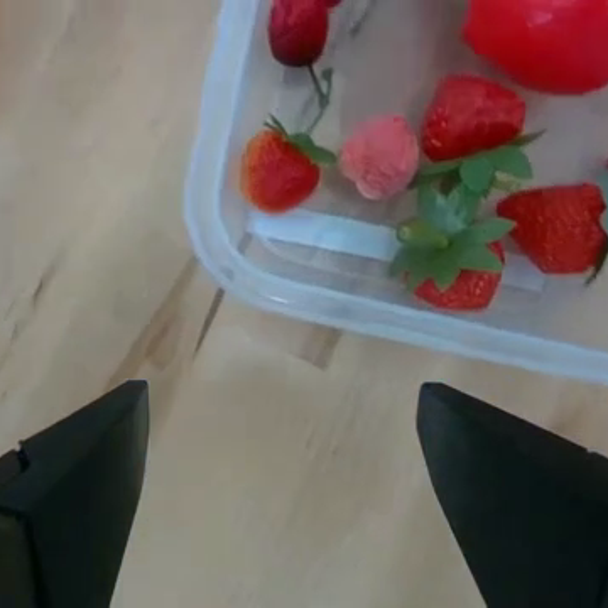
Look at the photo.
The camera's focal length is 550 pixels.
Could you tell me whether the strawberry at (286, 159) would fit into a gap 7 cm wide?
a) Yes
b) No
a)

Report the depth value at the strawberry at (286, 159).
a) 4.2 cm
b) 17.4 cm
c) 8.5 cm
b)

